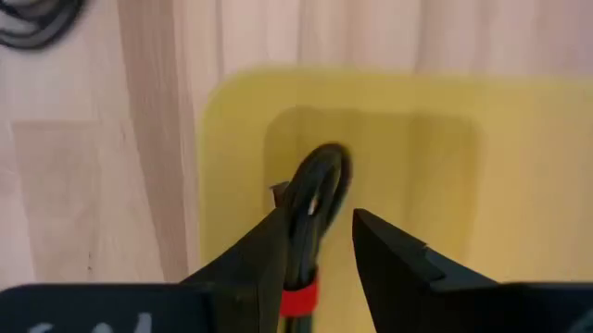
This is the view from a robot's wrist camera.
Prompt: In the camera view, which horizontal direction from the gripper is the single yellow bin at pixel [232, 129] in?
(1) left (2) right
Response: 1

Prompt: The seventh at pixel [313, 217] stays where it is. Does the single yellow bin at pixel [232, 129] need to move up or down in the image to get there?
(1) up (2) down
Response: 2

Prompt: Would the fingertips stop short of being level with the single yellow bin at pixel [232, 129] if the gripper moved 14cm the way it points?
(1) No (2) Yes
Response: 1

